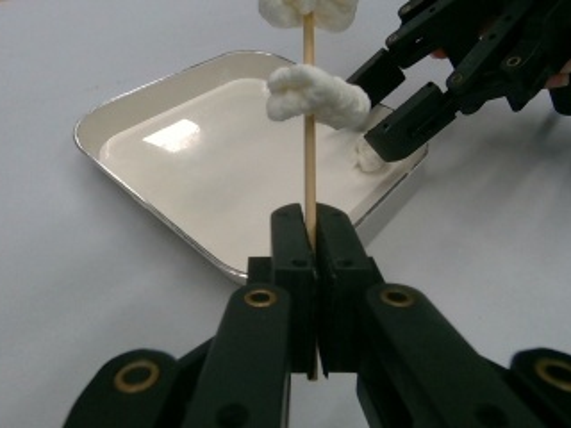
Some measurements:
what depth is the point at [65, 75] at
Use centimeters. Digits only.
25.4
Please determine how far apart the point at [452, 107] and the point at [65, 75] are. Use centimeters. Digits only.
24.3
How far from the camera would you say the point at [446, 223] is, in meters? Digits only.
0.199
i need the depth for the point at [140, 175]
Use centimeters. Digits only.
19.4
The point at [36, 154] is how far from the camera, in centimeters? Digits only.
19.8
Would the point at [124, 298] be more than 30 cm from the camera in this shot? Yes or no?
no
